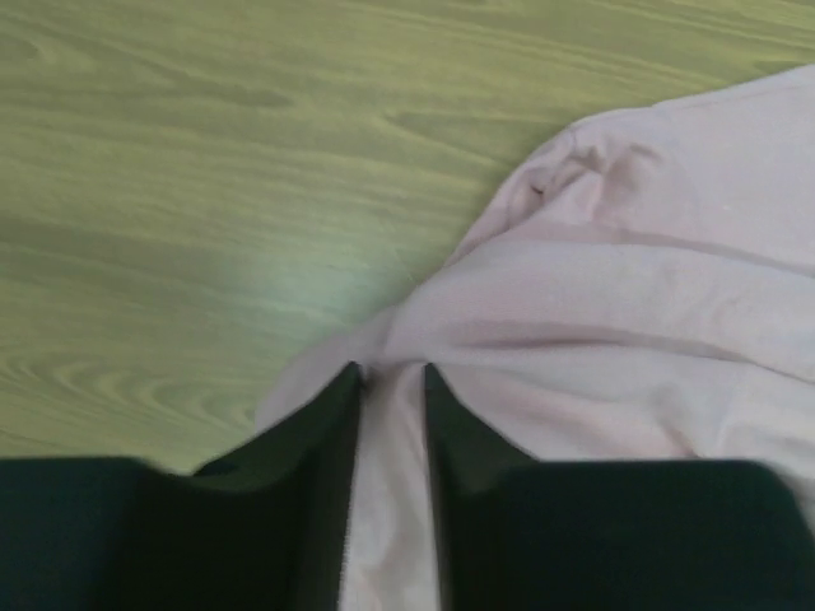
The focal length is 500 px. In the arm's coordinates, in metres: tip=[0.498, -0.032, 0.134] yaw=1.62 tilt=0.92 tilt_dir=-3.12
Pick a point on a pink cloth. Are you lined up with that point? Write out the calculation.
Pink cloth: pixel (620, 312)
Spot straight below the gripper: (392, 359)
Gap right in the image ≈ 0.114 m
Gap up in the image ≈ 0.022 m
Image right, in the arm's axes = (cos(yaw), sin(yaw)) = (cos(1.62), sin(1.62)) = (-0.049, 0.999)
Image up, in the arm's axes = (-sin(yaw), cos(yaw)) = (-0.999, -0.049)
Move = gap right × image right + gap up × image up = 0.114 × (-0.049, 0.999) + 0.022 × (-0.999, -0.049) = (-0.028, 0.113) m
Target = tip + move = (0.498, -0.032) + (-0.028, 0.113) = (0.470, 0.081) m
Length of the move = √((-0.028)² + 0.113²) = 0.116 m
Lined up (within 0.02 m)? 0.116 ≥ 0.02, so no
